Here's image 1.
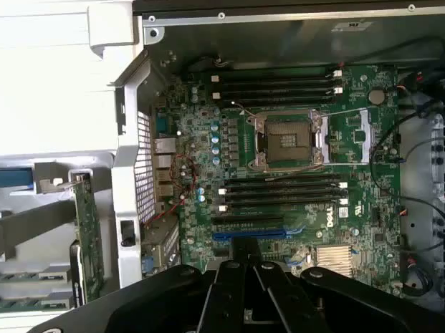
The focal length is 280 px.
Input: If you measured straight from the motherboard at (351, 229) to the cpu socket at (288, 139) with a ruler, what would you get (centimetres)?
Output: 14.3 centimeters
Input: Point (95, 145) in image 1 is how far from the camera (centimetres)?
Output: 37.4 centimeters
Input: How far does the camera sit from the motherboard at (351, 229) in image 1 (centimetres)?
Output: 36.4 centimeters
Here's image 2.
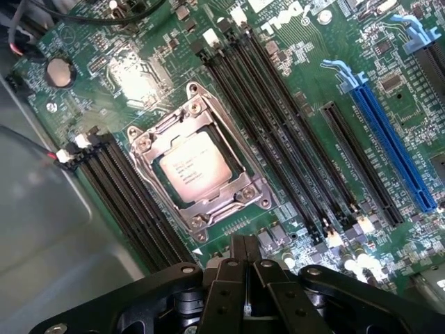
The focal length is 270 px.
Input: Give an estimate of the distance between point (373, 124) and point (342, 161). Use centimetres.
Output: 3.0 centimeters
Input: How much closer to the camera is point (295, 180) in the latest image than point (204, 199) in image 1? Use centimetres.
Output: 17.0 centimeters
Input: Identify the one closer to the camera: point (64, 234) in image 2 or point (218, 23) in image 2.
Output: Point (218, 23) in image 2
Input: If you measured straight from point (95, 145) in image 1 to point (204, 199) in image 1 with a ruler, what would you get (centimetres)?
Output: 16.3 centimeters
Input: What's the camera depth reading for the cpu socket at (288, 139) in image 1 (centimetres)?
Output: 35.4 centimeters
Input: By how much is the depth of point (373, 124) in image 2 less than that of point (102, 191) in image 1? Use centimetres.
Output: 20.6 centimeters
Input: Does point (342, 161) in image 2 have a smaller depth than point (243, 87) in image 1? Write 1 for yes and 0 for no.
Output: 1
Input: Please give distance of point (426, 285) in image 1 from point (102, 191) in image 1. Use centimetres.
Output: 43.9 centimeters
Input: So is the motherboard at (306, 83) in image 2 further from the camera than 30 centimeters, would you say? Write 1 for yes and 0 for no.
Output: 0
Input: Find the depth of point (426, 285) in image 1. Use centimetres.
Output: 35.8 centimeters
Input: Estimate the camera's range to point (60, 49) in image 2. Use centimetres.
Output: 20.3 centimeters
